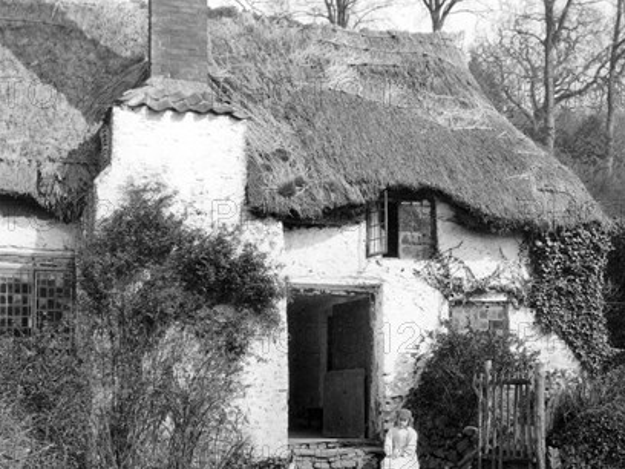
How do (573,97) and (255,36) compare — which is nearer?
(255,36)

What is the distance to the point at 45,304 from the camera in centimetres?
1435

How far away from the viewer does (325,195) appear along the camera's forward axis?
14.8 metres

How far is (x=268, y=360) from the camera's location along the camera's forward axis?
13906 mm

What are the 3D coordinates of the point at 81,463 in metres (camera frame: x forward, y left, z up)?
(12.20, 2.68, -2.67)

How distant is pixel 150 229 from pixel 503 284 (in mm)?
5759

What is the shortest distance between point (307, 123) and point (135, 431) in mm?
5699

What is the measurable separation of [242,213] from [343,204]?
165 cm

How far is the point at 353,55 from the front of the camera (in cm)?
1789

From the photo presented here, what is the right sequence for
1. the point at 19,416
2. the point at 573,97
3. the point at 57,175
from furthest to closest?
the point at 573,97 → the point at 57,175 → the point at 19,416

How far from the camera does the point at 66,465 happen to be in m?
11.7

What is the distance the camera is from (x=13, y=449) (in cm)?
921

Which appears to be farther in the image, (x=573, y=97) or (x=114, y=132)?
(x=573, y=97)

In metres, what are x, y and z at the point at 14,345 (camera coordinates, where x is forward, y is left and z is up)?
(12.87, 3.64, -1.36)

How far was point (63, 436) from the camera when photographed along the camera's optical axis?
1199cm

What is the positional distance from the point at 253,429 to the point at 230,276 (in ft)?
6.81

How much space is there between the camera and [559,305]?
53.0 ft

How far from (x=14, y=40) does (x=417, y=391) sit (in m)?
8.26

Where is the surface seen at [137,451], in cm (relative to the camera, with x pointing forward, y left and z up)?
(1239, 208, -257)

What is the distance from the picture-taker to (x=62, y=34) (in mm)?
16860

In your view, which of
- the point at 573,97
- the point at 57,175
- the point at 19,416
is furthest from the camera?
the point at 573,97

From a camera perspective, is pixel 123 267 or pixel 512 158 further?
pixel 512 158

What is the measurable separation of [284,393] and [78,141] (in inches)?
180
